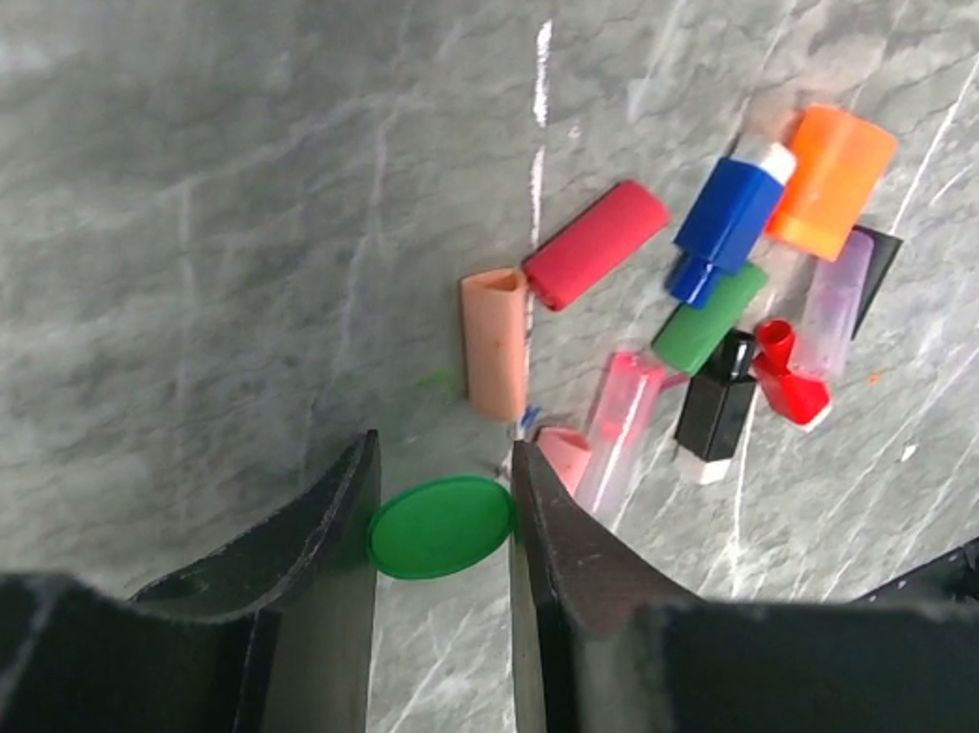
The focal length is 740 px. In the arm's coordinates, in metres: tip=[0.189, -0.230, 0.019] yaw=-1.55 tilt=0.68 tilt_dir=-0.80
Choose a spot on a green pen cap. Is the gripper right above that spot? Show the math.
Green pen cap: pixel (441, 527)
Where the gripper would land: (426, 430)
Error right in the image: about -0.012 m (as if seen from straight overhead; perspective puts the point's pixel right of the landing spot)
Error up in the image: about -0.002 m
Image right, in the arm's axes = (cos(yaw), sin(yaw)) = (cos(-1.55), sin(-1.55)) = (0.021, -1.000)
Image up, in the arm's axes = (-sin(yaw), cos(yaw)) = (1.000, 0.021)
Move = error right * image right + error up * image up = -0.012 * (0.021, -1.000) + (-0.002) * (1.000, 0.021) = (-0.002, 0.012) m
New position = tip + move = (0.189, -0.230) + (-0.002, 0.012) = (0.187, -0.218) m
Length of the move = sqrt((-0.002)^2 + 0.012^2) = 0.012 m
Lined up (within 0.02 m)? 0.012 < 0.02, so yes
